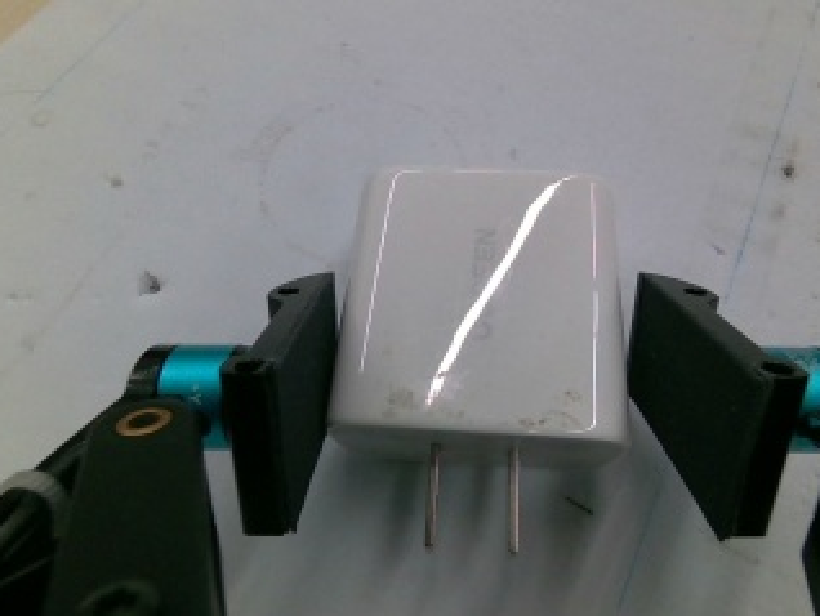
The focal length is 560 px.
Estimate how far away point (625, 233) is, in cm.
12.6
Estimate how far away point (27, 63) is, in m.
0.16
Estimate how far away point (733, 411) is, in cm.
6.9
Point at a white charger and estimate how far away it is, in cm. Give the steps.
Pixel: (478, 375)
Endpoints: (338, 356), (621, 365)
Span in pixels = √((621 - 338)² + (365 - 356)²) = 283 px
Real span ≈ 4.1 cm
Distance from the camera = focal length · real span / span in pixels = 560 · 4.1 / 283 = 8.1 cm
